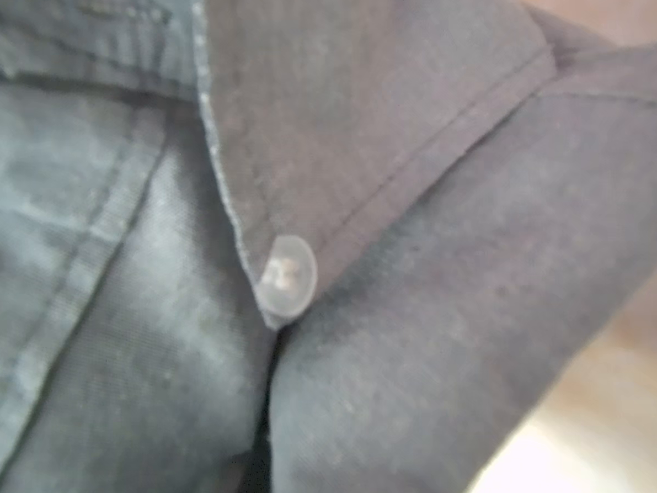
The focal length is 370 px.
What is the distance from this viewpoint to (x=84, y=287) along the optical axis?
5.9 centimetres

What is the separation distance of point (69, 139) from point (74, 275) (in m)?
0.02

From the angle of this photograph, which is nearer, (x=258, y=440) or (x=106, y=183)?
(x=106, y=183)

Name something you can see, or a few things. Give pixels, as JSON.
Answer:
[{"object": "collar button", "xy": [286, 284]}]

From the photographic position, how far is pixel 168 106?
55 millimetres

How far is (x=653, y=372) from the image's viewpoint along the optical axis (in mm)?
140

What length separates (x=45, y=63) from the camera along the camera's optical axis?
0.05 metres

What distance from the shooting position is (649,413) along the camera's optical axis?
141 mm

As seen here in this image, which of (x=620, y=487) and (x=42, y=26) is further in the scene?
(x=620, y=487)

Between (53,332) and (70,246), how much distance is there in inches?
0.58

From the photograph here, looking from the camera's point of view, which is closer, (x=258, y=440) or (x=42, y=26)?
(x=42, y=26)

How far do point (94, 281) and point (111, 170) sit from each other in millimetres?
18

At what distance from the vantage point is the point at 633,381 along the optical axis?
0.468ft

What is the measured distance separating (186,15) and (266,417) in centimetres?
7.8

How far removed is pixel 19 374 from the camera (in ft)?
0.20

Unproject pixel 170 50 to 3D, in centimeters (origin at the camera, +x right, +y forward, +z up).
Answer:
(-2.4, 5.2, 2.8)

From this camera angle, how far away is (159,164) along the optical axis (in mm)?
56

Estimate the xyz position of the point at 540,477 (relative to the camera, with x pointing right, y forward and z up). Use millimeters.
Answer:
(80, 155, -82)
